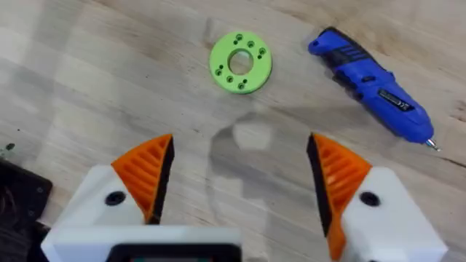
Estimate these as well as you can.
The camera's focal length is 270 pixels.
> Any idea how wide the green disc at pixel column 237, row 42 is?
8.7 centimeters
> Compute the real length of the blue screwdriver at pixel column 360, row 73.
20.0 centimeters
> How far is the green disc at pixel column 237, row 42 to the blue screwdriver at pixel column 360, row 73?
17.2 centimeters
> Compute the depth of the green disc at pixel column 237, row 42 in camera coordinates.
38.2 centimeters
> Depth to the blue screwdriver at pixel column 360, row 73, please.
34.7 centimeters
